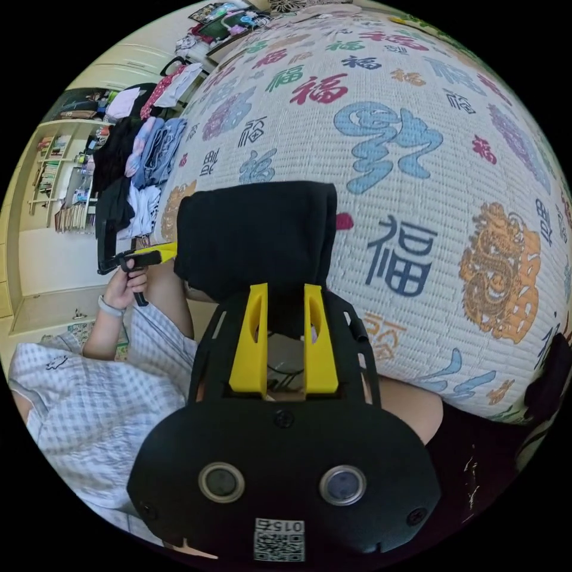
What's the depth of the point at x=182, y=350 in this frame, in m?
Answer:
0.321m.
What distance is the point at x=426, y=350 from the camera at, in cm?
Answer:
14.0cm.
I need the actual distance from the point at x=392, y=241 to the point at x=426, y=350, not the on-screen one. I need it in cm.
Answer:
12.7cm.
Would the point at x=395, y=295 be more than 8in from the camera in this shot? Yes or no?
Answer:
No.
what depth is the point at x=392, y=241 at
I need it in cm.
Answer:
15.4cm.
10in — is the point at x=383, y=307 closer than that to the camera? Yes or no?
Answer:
Yes.
